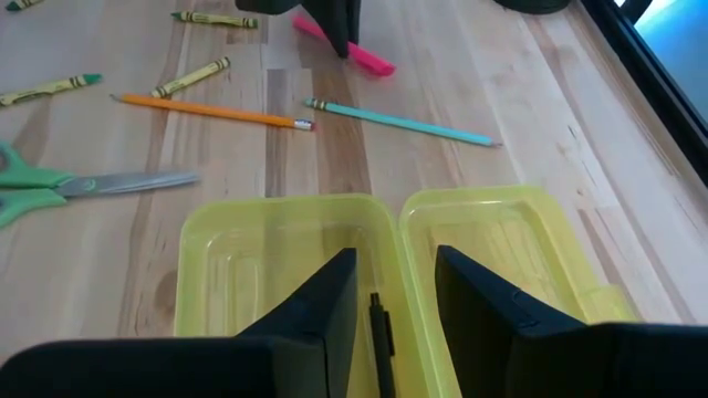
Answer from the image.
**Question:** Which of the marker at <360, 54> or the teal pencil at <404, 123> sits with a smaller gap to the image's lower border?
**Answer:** the teal pencil

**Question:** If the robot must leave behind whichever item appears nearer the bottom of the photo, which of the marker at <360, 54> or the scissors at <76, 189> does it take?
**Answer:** the marker

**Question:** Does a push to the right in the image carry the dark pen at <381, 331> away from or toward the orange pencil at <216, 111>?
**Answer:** away from

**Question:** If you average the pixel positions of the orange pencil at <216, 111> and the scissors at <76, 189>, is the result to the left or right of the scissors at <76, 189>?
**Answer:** right

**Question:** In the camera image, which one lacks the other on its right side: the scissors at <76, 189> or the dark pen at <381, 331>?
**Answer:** the dark pen

